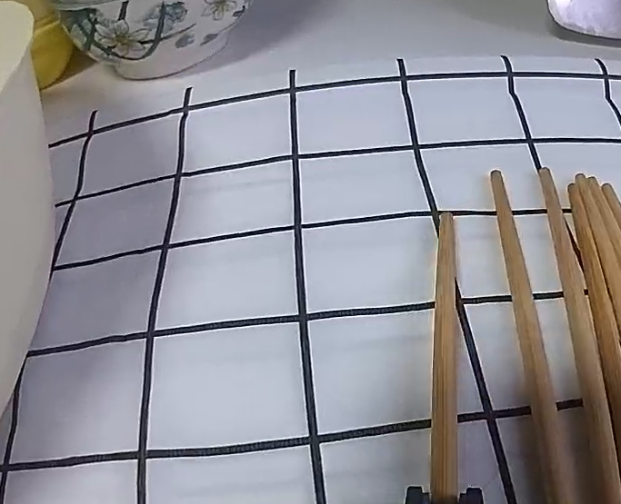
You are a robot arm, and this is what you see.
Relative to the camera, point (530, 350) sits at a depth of 14.7 cm.
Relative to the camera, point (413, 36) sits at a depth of 30.2 cm.
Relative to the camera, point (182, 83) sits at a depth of 28.3 cm.
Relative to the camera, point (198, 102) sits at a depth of 24.0 cm.
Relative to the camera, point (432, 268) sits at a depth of 17.4 cm.
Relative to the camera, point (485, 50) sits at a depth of 29.0 cm.
